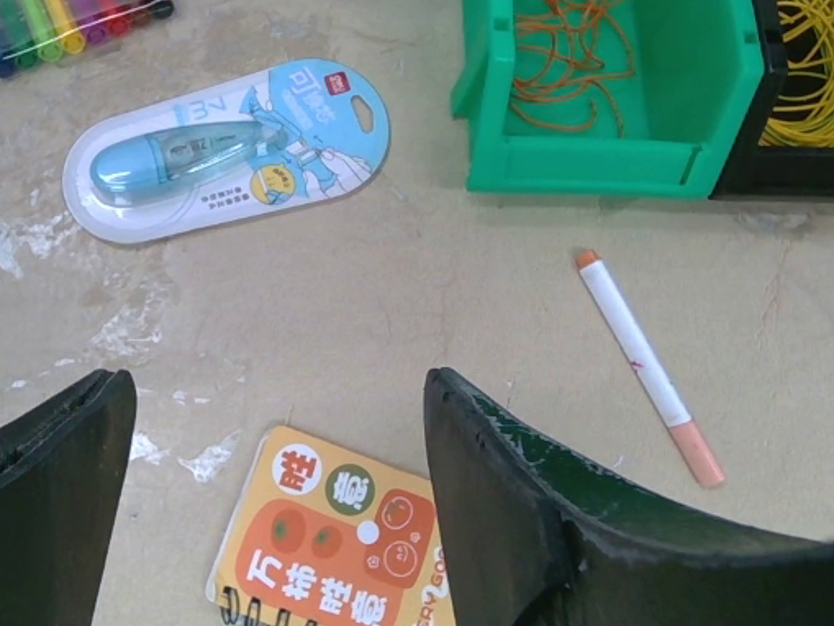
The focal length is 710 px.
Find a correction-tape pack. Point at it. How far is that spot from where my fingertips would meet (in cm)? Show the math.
Where the fingertips would meet: at (276, 385), depth ≈ 14.8 cm
Correction-tape pack: at (261, 145), depth ≈ 35.5 cm
Ahead = object depth - fingertip depth = 35.5 - 14.8 = 20.7 cm
Right of the fingertips ≈ -1.9 cm
Down from the fingertips ≈ -8.6 cm
Total distance = √(ahead² + right² + down²) = √(20.7² + (-1.9)² + (-8.6)²) = 22.5 cm
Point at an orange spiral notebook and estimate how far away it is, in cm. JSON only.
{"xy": [330, 574], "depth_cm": 30.1}
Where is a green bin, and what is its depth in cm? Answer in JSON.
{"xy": [687, 22], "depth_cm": 34.4}
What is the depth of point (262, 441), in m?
0.323
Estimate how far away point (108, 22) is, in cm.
36.8
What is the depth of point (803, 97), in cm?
38.2
